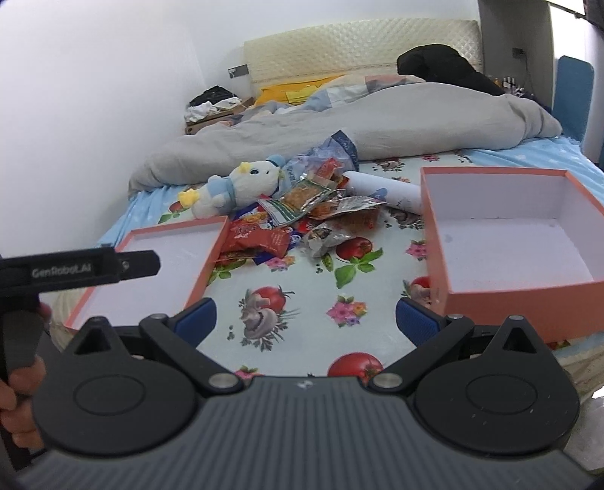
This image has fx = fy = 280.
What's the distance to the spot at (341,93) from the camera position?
Around 110.5 centimetres
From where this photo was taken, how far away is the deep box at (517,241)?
Around 41.8 centimetres
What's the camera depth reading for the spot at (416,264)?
Around 43.9 centimetres
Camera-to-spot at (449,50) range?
Around 101.9 centimetres
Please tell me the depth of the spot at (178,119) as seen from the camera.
Around 180.9 centimetres
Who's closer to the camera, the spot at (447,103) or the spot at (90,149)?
The spot at (447,103)
